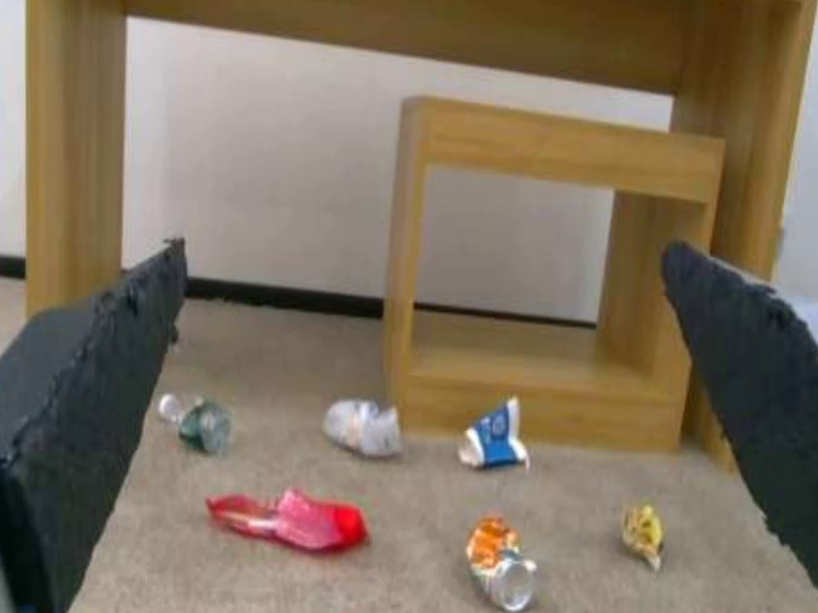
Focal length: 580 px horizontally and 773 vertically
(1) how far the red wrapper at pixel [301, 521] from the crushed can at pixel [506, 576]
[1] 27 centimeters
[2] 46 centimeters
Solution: 1
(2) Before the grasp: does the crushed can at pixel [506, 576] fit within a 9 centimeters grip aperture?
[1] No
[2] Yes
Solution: 2
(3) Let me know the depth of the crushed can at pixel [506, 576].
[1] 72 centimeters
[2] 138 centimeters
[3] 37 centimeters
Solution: 1
